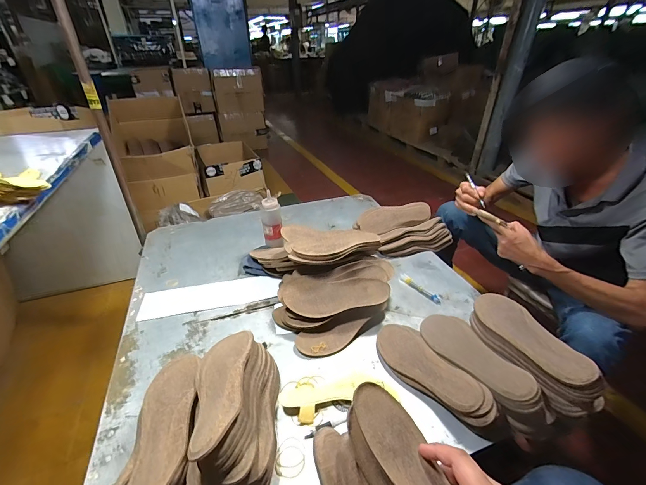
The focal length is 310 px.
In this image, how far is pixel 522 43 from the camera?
191.0 centimetres

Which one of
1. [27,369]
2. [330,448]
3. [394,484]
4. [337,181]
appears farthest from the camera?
[337,181]

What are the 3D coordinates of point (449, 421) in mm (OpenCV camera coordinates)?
(227, 321, 548)

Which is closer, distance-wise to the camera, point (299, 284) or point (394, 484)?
point (394, 484)

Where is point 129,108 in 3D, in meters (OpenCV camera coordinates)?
(-1.151, -0.800, 1.819)

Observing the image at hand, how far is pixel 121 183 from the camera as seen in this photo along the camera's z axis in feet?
3.237

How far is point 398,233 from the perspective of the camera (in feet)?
3.136

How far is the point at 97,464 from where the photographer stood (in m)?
0.499

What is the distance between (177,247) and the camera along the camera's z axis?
104.7 centimetres

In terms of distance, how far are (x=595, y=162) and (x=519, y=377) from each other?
0.604m

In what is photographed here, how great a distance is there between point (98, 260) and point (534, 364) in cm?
172.3

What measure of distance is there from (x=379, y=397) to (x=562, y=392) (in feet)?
1.079

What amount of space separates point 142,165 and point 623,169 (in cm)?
188.0

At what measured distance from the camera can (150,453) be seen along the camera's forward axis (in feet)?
1.435

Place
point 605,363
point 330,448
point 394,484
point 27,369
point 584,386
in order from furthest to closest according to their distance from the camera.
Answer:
1. point 27,369
2. point 605,363
3. point 584,386
4. point 330,448
5. point 394,484

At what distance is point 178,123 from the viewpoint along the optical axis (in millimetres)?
1960

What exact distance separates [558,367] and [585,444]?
890 millimetres

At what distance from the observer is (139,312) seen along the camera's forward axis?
778mm

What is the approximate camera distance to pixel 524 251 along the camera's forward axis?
71.3 centimetres

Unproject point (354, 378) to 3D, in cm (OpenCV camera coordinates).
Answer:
(6.5, 27.7, 62.0)

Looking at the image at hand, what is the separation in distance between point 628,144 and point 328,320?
2.513 feet

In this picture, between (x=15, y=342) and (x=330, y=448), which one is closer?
(x=330, y=448)

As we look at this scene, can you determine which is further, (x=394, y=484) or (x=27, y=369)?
(x=27, y=369)
